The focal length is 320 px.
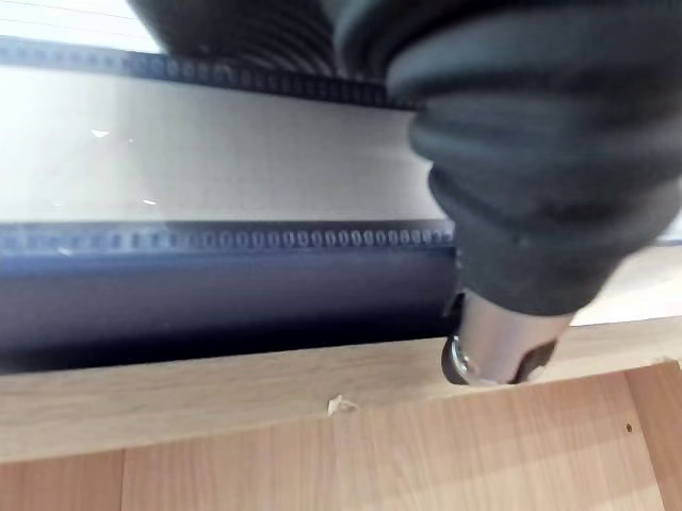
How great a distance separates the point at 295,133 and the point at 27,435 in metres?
0.084

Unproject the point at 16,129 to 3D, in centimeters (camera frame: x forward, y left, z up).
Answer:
(5.6, 5.9, 2.4)

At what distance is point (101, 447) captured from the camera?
0.231 ft

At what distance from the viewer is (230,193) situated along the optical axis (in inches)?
2.48

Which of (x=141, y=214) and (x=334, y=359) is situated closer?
(x=141, y=214)

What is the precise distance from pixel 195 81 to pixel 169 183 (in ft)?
0.077

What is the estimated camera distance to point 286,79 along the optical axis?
7.2 centimetres

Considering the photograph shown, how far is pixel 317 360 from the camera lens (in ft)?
0.266

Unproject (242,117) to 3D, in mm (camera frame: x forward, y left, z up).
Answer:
(68, 23, 31)

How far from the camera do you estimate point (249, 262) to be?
61 mm

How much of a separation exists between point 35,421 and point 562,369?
15.2 cm

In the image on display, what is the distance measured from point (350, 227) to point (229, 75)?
1.62 inches

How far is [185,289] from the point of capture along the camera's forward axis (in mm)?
62

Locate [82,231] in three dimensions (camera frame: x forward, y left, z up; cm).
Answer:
(5.5, 4.6, 0.6)

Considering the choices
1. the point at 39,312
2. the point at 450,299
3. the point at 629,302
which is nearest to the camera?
the point at 39,312

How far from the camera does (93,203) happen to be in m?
0.057

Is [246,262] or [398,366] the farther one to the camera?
[398,366]

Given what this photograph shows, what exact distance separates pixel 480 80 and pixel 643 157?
2.3 cm

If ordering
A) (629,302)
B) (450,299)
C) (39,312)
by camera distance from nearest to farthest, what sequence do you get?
(39,312), (450,299), (629,302)

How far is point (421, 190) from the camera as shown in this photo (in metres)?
0.079

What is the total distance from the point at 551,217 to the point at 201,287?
6.2 centimetres

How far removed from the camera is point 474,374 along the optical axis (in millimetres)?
82
